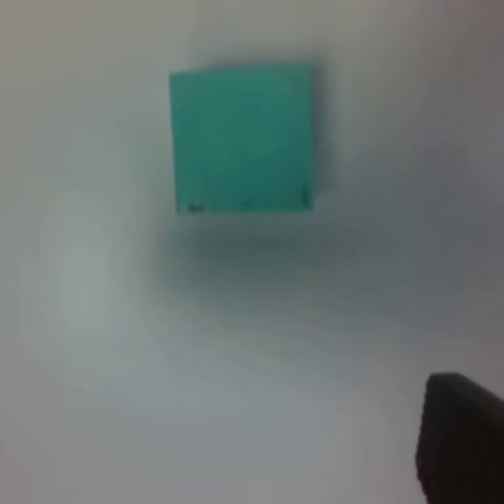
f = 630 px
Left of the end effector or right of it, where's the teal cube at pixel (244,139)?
Right
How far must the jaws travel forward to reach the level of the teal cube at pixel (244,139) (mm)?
84 millimetres
